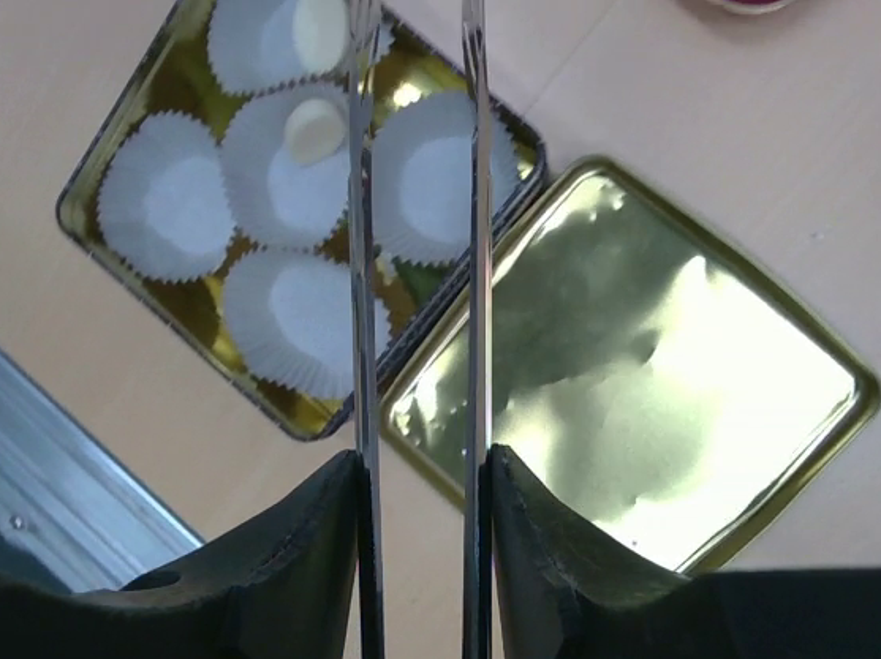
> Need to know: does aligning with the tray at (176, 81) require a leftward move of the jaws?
yes
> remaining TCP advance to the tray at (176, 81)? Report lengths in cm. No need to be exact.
I'd say 22 centimetres.
